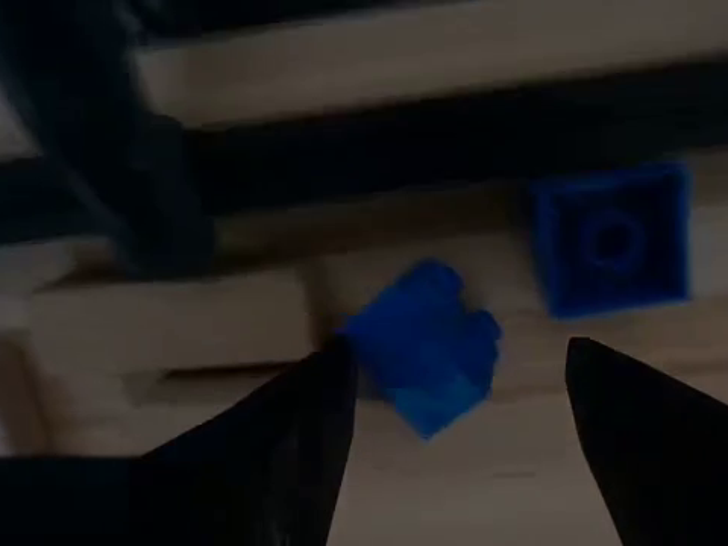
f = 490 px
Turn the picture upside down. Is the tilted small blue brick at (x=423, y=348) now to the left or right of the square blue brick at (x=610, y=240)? Right
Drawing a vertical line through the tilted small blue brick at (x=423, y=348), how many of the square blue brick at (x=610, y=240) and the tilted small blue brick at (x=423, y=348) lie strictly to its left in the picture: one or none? None
